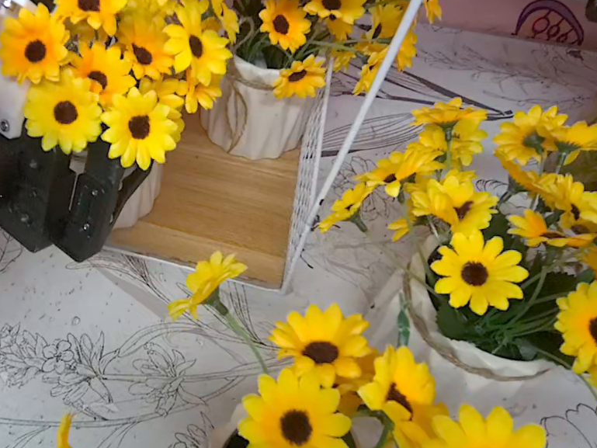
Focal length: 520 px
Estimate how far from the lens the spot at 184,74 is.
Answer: 26.8 centimetres
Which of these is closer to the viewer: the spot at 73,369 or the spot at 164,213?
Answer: the spot at 73,369
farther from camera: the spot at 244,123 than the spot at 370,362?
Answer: yes
